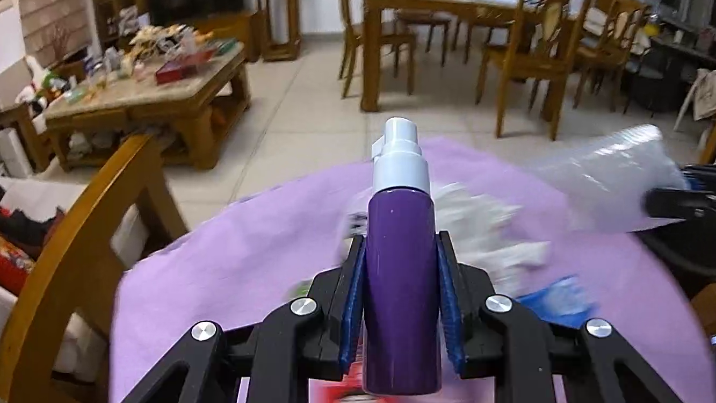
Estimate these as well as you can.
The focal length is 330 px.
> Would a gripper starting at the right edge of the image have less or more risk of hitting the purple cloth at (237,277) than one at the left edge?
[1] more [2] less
2
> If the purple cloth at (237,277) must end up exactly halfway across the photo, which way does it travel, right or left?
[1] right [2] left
1
